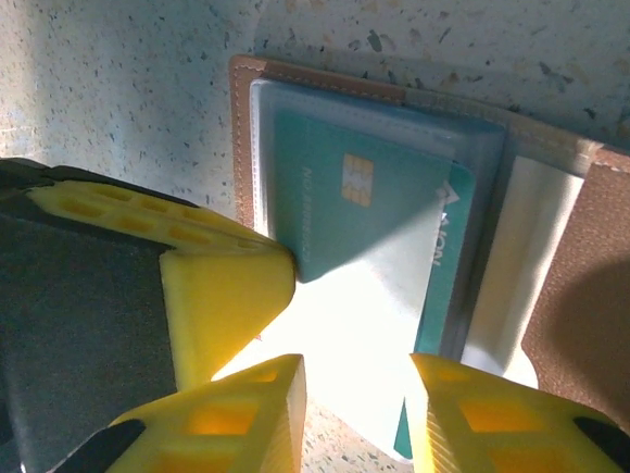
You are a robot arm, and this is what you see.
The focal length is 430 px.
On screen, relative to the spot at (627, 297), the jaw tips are lower.
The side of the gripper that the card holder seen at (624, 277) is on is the right.
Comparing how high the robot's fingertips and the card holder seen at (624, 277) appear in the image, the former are lower.
